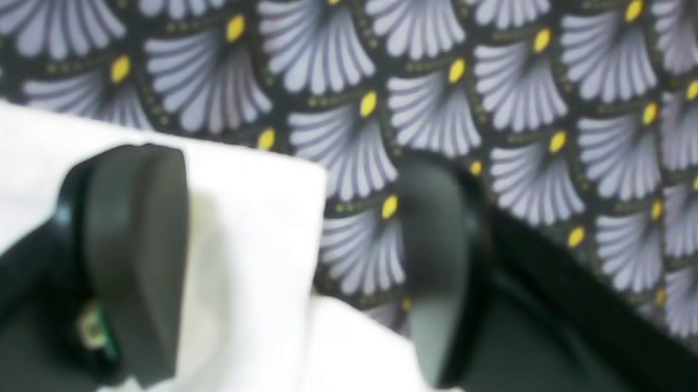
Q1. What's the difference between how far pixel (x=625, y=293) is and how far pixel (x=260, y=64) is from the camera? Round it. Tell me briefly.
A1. Estimated 0.05 m.

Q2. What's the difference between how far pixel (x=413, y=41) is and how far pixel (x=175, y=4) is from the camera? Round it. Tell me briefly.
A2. Estimated 0.02 m.

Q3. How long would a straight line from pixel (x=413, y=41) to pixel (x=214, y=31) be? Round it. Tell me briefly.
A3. roughly 0.05 m

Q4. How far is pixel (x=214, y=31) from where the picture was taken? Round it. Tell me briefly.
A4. Around 0.13 m.

